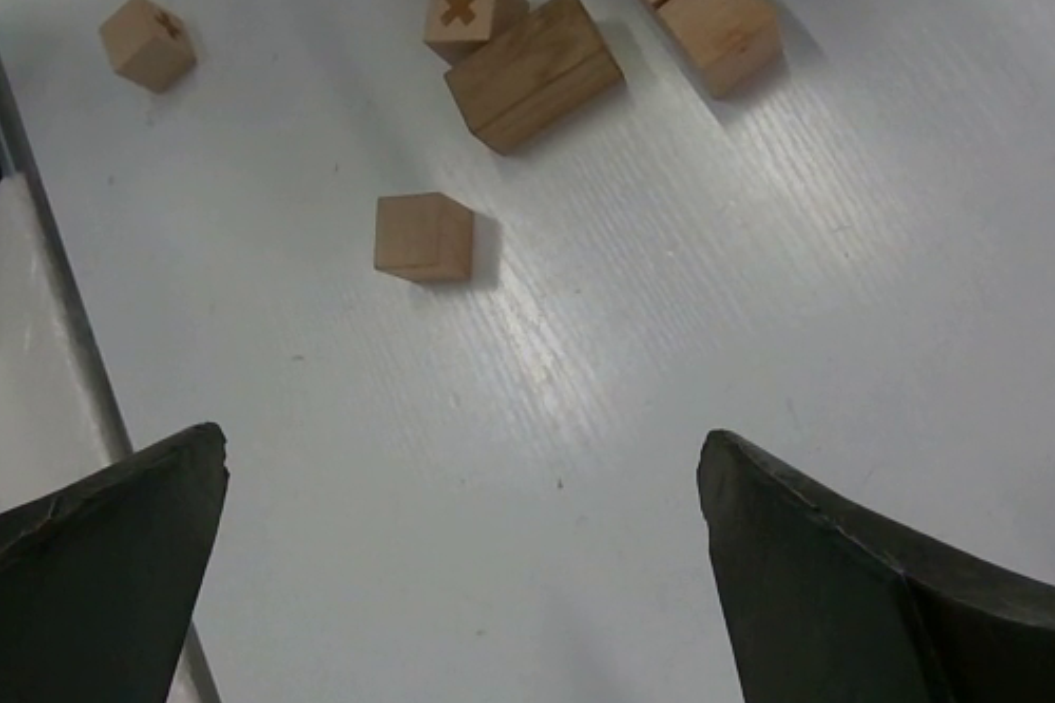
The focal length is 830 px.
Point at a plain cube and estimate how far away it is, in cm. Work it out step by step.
Position in the image: (146, 41)
Opposite edges: (120, 73), (175, 18)
Size in the image = sqrt((175 - 120)^2 + (73 - 18)^2) = 78 px
True size ≈ 4.1 cm
Distance = focal length * true size / size in the image = 830 * 4.1 / 78 = 43.6 cm
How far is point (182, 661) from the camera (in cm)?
39.0
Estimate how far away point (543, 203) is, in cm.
33.7
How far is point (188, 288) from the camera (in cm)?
41.3
